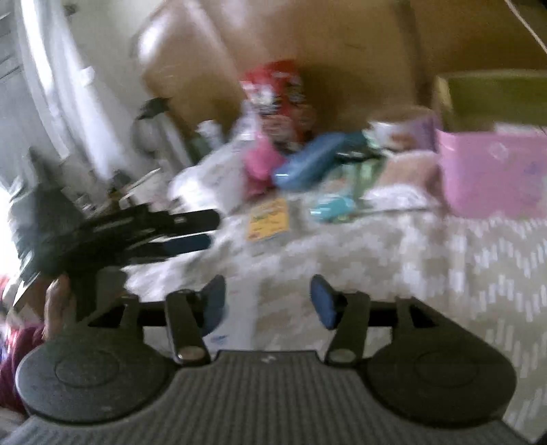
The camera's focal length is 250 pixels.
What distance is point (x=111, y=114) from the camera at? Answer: 81 cm
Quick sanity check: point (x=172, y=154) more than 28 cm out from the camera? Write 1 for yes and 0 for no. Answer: 1
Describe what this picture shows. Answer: A blurry view over a pale tabletop shows an open black gripper in front, a black device on the left, a cluster of colorful items toward the back and a pink box-like container on the right.
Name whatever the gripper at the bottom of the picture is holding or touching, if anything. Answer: Nothing that can be seen
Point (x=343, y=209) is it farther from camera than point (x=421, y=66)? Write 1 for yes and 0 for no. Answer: 0
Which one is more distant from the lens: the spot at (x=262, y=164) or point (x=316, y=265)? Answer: the spot at (x=262, y=164)
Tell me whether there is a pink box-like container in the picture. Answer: Yes, there is a pink box-like container on the right side.
